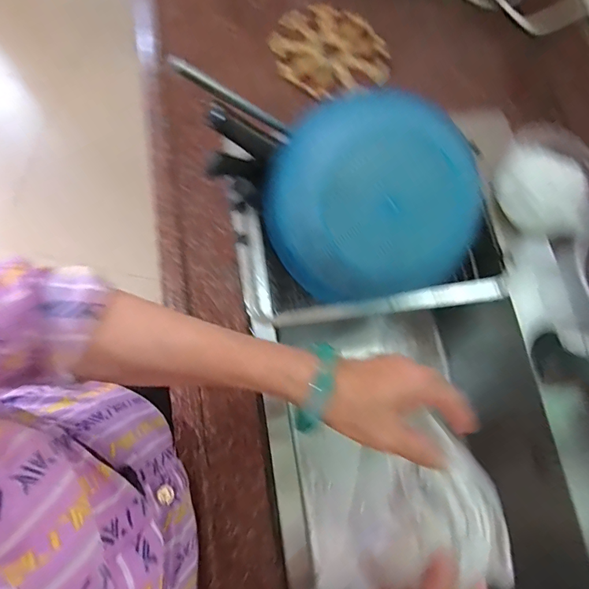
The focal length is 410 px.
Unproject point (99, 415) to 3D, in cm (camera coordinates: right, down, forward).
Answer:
(-17.1, 10.6, 35.6)

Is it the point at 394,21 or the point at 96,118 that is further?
the point at 96,118

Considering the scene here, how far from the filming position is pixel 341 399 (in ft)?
0.879

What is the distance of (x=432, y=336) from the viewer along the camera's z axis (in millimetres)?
659

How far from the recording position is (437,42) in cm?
63.9

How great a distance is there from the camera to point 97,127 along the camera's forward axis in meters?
2.012

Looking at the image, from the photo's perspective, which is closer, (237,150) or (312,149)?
(312,149)

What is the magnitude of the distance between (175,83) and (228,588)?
1.983 feet

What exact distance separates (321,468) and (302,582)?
15.5 cm

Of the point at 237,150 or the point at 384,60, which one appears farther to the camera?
the point at 384,60

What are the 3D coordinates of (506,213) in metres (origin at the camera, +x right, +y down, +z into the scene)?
(0.282, -0.107, 0.539)

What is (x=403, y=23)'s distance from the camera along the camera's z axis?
65.6 centimetres

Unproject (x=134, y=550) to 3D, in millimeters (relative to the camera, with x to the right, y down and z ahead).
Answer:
(-97, 155, 246)

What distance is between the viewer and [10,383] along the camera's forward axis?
25.1 cm

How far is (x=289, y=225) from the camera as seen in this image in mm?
464

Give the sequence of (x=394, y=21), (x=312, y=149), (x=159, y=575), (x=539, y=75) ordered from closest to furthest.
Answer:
(x=159, y=575)
(x=312, y=149)
(x=539, y=75)
(x=394, y=21)

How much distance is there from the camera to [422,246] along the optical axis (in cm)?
45.3

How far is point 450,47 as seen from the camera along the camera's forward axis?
0.631 m

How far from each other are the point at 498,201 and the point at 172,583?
0.552 metres

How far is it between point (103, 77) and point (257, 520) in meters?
2.049

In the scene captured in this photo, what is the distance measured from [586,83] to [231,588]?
0.726 m

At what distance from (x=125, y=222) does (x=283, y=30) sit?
6.819 ft

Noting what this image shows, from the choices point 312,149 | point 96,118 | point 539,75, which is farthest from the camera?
point 96,118
